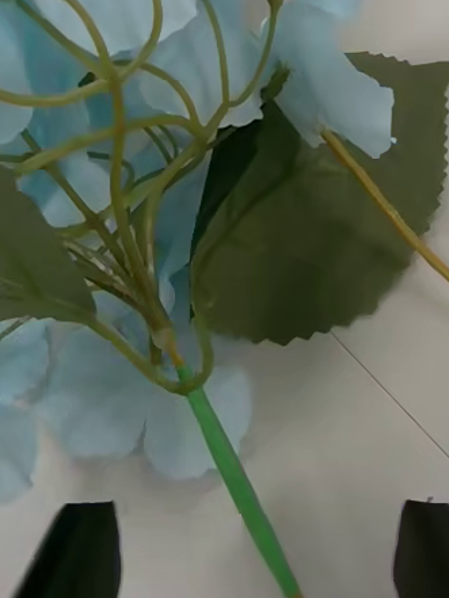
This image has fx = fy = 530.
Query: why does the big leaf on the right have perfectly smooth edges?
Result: it doesn't, its edges are jagged like little saw teeth.
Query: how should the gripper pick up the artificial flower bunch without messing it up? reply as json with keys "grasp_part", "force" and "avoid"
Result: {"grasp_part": "the main stem, below where the thin stems branch out", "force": "gentle but firm", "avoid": "squeezing or snagging the petals and leaves"}
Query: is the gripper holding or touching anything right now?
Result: no, the jaws look open and nothing is held between them.
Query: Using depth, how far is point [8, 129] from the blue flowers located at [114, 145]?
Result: approximately 1.9 cm
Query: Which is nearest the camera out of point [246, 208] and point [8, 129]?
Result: point [8, 129]
